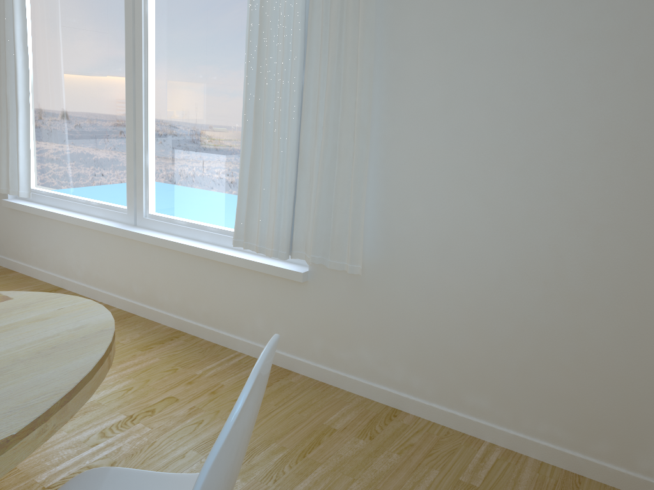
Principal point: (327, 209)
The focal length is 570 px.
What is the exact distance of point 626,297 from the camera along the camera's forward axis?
201cm

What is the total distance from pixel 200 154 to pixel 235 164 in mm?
268

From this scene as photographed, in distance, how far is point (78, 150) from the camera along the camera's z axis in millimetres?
3822

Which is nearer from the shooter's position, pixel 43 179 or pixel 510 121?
pixel 510 121

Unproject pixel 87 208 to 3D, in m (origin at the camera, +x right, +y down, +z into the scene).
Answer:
(-1.60, -0.01, 3.78)

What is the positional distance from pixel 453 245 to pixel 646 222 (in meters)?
0.71

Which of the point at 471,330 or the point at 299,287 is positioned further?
the point at 299,287

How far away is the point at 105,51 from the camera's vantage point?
354 cm

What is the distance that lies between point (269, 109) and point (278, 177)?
0.32 m

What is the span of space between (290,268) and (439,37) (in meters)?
1.28

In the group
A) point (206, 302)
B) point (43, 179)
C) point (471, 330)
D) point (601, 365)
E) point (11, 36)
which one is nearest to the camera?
point (601, 365)

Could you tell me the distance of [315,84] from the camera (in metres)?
2.53

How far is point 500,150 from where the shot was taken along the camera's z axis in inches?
86.3

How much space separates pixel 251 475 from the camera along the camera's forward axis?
2067mm

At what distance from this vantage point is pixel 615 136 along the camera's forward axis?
1.97 metres

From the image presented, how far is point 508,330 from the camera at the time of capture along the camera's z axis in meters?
2.26

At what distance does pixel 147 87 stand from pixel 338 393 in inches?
81.1

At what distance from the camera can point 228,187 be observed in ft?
10.2

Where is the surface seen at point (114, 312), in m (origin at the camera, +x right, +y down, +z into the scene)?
(-1.33, 0.65, 3.54)

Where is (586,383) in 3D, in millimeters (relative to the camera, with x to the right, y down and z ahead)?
(974, 653, 2121)

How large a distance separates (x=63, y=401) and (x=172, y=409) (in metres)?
1.40

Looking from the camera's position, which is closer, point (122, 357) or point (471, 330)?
point (471, 330)

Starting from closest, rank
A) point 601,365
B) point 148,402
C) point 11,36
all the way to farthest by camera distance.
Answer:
point 601,365
point 148,402
point 11,36
